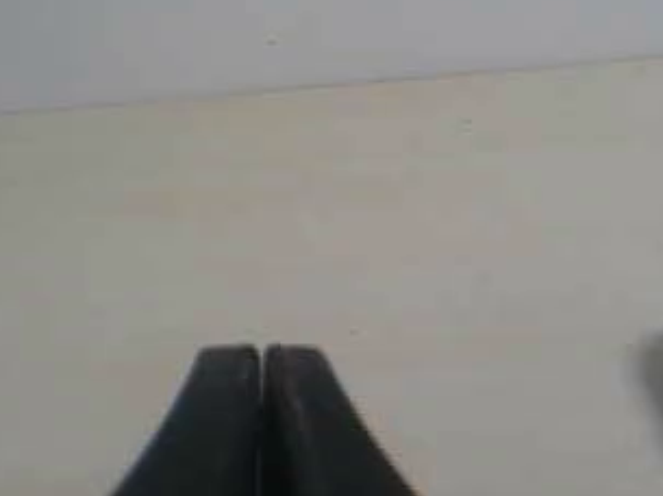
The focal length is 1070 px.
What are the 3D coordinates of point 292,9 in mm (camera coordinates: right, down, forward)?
(-24, -147, 652)

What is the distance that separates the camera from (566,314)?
0.47 m

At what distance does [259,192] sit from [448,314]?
0.15 m

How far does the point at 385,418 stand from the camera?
0.43 meters

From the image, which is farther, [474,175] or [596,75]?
[596,75]

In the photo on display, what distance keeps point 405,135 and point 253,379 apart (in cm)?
52.5

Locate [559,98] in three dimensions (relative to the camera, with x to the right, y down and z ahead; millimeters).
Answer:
(137, -90, 651)

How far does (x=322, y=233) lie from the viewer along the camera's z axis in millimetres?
541

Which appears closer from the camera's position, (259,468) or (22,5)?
(259,468)

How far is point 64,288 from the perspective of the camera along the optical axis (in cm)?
51.5

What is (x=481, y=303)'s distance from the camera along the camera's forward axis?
484 mm

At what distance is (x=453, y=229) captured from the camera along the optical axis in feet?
1.76

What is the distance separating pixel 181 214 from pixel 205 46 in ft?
0.48

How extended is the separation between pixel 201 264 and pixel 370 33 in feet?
0.72

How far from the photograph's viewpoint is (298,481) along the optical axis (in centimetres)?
9.0

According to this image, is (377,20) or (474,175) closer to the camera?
(474,175)

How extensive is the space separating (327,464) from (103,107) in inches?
24.55

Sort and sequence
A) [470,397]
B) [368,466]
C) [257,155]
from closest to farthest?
1. [368,466]
2. [470,397]
3. [257,155]

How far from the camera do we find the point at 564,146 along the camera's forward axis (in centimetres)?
59.8

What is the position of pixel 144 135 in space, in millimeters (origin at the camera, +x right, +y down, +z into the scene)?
(-115, -69, 650)

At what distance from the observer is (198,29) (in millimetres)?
657

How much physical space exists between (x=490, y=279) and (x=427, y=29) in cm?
22.5

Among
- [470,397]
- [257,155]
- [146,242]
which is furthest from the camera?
[257,155]
